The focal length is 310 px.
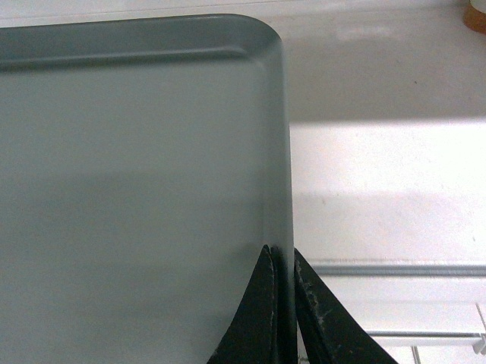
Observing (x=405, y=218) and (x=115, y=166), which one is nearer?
(x=115, y=166)

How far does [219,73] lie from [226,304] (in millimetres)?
114

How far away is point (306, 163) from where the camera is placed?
0.875 feet

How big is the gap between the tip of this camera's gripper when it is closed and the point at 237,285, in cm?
1.6

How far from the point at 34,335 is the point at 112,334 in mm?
27

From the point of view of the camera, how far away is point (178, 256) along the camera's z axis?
0.357ft

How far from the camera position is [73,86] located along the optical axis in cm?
16.2

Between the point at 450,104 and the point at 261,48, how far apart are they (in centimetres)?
24.3

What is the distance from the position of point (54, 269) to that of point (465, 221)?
10.15 inches

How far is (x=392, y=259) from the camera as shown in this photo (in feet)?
0.693

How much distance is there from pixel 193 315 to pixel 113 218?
0.050m

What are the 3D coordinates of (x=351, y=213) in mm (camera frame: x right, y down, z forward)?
(80, 19, 234)

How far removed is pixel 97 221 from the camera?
11.8cm

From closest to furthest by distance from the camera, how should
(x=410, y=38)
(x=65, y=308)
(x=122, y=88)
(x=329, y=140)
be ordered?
1. (x=65, y=308)
2. (x=122, y=88)
3. (x=329, y=140)
4. (x=410, y=38)

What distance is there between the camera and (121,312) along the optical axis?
10.0 cm

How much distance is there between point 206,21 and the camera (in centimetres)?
15.3

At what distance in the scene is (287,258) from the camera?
0.299 feet

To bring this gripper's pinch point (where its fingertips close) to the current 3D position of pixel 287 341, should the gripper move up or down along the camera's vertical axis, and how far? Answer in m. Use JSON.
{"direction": "down", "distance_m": 0.021}

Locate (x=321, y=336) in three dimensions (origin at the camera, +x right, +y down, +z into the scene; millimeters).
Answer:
(16, 32, 64)

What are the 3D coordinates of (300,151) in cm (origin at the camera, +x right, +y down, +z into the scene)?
(4.8, -3.4, 27.6)

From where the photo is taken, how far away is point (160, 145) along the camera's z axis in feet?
0.441

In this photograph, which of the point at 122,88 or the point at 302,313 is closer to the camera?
the point at 302,313

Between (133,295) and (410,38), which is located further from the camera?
(410,38)

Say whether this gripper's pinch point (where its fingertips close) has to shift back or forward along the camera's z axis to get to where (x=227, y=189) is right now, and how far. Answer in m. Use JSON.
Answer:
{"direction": "forward", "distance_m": 0.019}

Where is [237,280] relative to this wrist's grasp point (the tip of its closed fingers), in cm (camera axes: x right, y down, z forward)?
(-1.3, 0.8, 0.2)

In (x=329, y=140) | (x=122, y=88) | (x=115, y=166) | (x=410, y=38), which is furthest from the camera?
(x=410, y=38)

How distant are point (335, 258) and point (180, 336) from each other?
0.482 ft
